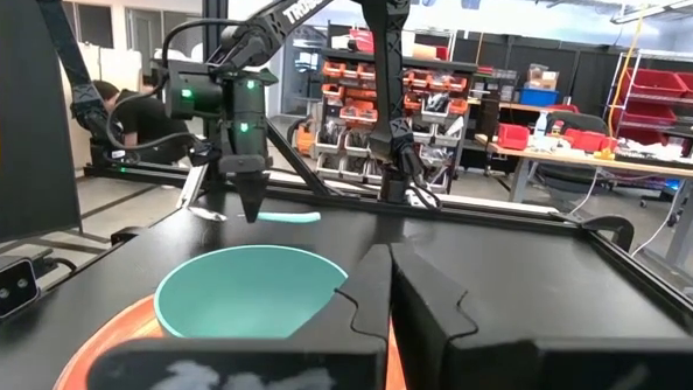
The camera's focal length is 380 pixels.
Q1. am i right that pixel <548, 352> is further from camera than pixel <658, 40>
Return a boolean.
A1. false

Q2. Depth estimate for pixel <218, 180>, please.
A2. 70.5 centimeters

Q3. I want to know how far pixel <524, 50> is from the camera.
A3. 352.4 centimeters

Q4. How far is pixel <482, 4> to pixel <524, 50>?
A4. 63.8 centimeters

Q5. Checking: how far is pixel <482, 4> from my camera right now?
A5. 368.0 centimeters

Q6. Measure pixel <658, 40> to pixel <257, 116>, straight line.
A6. 480.9 centimeters

